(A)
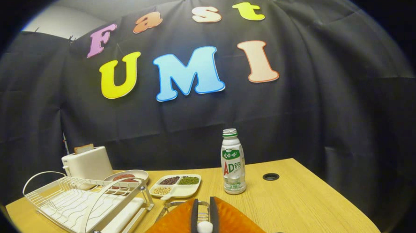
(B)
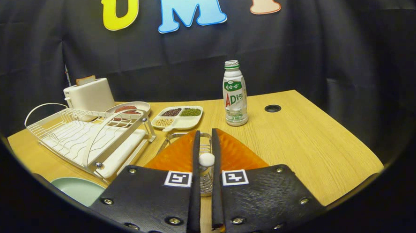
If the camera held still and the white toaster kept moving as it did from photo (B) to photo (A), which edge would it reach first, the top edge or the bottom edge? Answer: The bottom edge.
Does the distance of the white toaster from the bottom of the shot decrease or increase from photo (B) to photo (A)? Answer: Decrease.
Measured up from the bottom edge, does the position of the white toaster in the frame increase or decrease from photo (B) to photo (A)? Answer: Decrease.
